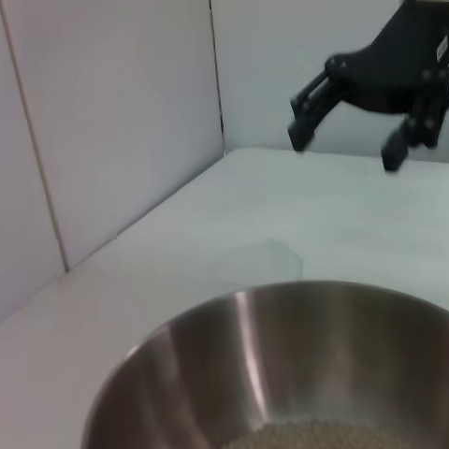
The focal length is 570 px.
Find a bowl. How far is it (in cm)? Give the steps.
Pixel: (325, 355)
Edge pixels: (319, 281), (319, 419)
Apparent size = 419 - 281 = 138 px
True size ≈ 9.1 cm
Depth = focal length · true size / apparent size = 570 · 9.1 / 138 = 37.6 cm
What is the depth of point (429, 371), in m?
0.343
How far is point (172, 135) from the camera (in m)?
0.741
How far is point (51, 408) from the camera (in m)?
0.408
